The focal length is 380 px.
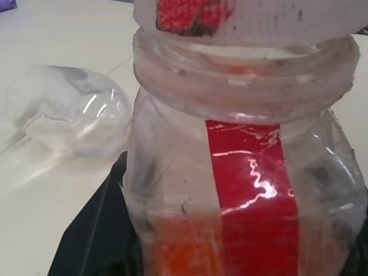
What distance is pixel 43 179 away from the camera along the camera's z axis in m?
0.276

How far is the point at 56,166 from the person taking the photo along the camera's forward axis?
28.8 centimetres

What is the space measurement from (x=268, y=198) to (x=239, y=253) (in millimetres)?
10

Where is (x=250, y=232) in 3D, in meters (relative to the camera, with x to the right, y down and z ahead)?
(0.010, 0.014, 0.057)

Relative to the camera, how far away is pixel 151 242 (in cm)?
6.2

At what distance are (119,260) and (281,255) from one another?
25mm

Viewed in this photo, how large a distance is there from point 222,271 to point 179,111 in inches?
1.05

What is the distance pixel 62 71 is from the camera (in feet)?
0.982

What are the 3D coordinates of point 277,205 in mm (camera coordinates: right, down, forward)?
(14, 10, 56)

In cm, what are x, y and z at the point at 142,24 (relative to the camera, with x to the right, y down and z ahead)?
(-0.7, -1.8, 5.9)

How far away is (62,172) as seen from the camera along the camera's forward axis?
28.3 cm

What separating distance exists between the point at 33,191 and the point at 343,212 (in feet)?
0.812

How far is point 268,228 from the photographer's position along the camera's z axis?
0.056m

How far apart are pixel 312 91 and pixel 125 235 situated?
3.8 centimetres

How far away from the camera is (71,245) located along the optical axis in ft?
0.205

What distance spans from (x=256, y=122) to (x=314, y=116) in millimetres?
10

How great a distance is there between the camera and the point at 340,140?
0.064 m

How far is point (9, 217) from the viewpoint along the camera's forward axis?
0.247 meters
